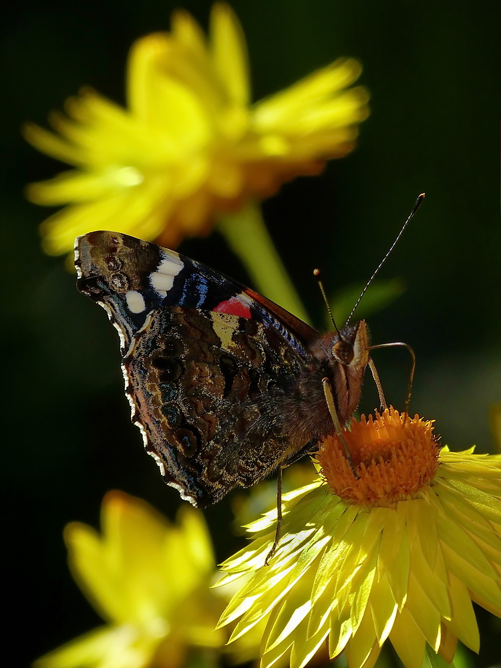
* **camera-to-red admiral butterfly seen at [217, 366] distance:** 15.7 centimeters
* **distance camera to the spot at pixel [119, 192]:** 19.9 centimeters
* **the spot at pixel [203, 188] rearward offset from the spot at pixel [189, 286]:** 3.3 centimeters
* **camera-nearest of the spot at pixel [167, 190] and the flower disc florets:** The flower disc florets
